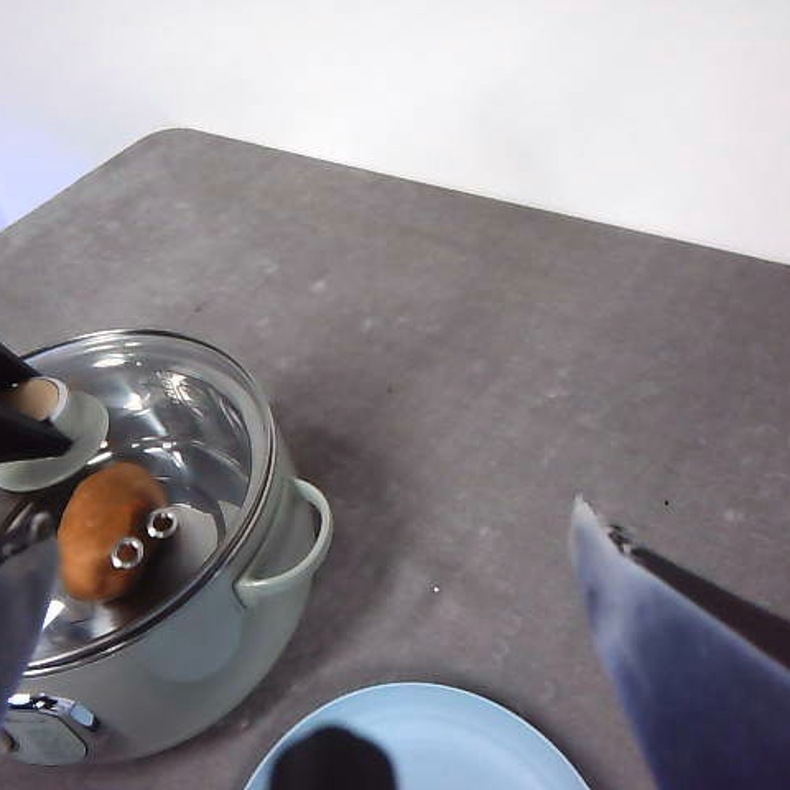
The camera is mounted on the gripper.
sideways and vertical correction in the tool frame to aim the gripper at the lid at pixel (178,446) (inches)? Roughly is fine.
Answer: 4 inches left, then 6 inches down
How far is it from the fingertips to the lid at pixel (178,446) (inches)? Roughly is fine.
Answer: 16 inches
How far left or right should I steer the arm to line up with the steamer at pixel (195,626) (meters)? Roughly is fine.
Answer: 0.06 meters left
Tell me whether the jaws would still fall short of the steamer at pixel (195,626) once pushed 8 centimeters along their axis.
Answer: yes
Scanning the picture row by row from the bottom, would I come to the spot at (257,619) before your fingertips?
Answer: yes
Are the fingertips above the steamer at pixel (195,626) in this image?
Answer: yes
